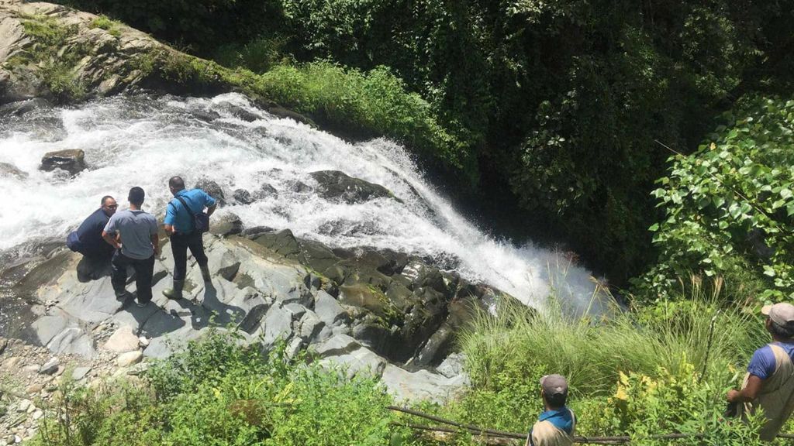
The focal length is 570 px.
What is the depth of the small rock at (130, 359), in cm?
550.8
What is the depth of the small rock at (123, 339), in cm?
572.7
